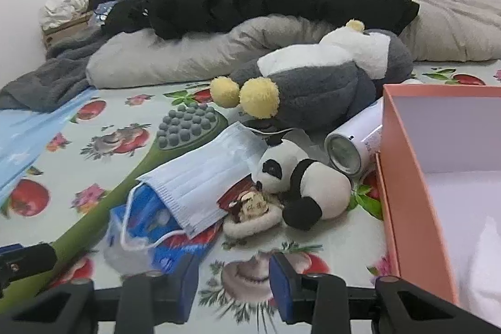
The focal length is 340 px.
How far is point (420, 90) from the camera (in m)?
0.30
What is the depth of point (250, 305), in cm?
29.3
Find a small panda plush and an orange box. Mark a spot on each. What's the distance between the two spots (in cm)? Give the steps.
Small panda plush: at (319, 192), depth ≈ 32.8 cm
Orange box: at (463, 155), depth ≈ 33.9 cm
Difference in the image plane ≈ 19.7 cm
Depth difference = 33.9 − 32.8 = 1.1 cm
Distance = √(difference in the image plane² + depth difference²) = √(19.7² + 1.1²) = 19.7 cm
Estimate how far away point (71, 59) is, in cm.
88.9
